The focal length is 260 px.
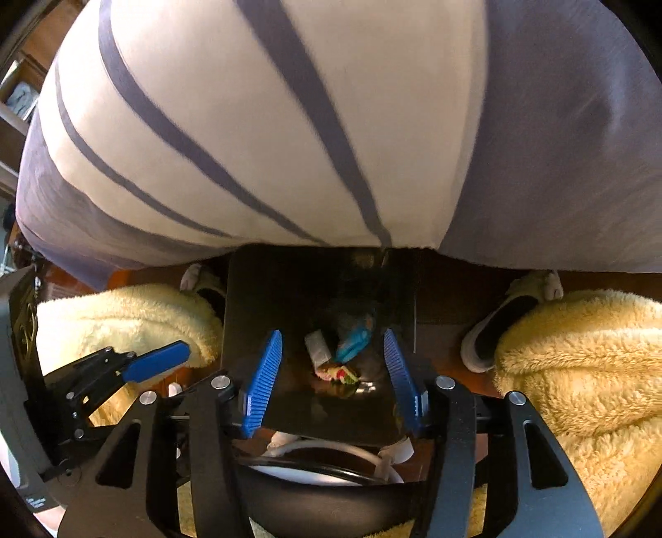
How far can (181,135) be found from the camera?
0.214 feet

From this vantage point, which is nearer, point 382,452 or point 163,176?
point 163,176

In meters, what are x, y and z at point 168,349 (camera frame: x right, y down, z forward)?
(-0.119, 0.056, 0.154)

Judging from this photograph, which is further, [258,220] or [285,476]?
[285,476]

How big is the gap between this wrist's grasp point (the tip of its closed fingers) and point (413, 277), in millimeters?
122

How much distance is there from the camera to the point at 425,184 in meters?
0.088

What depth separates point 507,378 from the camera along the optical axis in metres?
0.217

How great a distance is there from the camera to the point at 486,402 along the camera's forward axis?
0.066 meters

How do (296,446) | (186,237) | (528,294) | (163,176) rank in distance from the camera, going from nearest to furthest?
1. (163,176)
2. (186,237)
3. (528,294)
4. (296,446)

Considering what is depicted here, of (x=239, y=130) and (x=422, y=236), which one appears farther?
(x=422, y=236)

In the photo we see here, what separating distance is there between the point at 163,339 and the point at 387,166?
365mm

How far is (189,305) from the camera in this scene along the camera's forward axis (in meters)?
0.356

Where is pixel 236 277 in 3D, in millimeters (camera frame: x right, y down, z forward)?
(-105, 5, 271)

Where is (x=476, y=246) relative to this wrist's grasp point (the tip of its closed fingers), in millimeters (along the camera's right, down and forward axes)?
(89, -53, 11)

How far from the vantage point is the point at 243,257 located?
28.1 cm

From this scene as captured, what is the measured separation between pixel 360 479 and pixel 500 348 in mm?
217

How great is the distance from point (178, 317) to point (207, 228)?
0.257m

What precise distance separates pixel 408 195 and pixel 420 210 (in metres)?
0.015

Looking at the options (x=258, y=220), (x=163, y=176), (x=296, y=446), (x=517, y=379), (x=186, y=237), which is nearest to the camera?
(x=163, y=176)

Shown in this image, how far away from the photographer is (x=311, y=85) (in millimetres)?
50

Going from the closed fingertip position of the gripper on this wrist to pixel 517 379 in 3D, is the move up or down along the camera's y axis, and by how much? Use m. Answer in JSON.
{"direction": "down", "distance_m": 0.079}

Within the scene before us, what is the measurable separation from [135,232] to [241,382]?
137mm

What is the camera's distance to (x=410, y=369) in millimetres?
87

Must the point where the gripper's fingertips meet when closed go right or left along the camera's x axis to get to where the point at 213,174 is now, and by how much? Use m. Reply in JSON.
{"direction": "left", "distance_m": 0.047}

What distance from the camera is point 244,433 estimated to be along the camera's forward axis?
0.062 metres

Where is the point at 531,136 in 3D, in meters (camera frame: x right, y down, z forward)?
(0.056, -0.038, 0.047)

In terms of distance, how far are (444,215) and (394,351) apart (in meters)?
0.067
